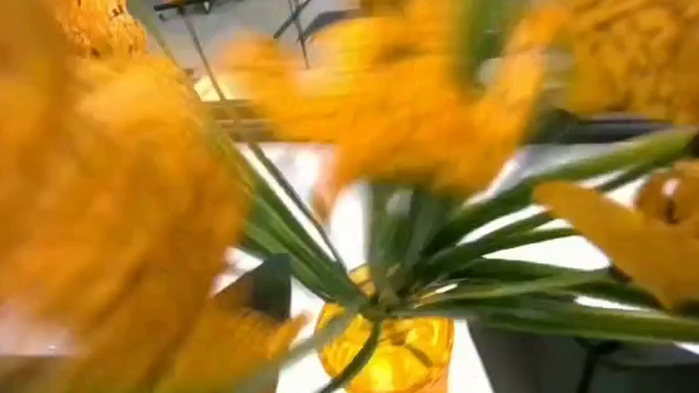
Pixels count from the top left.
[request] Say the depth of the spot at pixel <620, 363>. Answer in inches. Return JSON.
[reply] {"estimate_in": 2.2}
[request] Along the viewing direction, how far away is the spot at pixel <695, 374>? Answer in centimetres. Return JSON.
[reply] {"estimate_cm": 4.3}
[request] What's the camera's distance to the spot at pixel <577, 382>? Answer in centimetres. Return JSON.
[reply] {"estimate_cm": 6.1}
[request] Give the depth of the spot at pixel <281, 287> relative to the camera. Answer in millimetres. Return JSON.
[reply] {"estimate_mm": 90}
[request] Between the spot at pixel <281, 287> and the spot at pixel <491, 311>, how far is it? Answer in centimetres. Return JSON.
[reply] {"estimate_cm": 4.6}
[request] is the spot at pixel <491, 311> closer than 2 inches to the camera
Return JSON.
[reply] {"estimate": false}
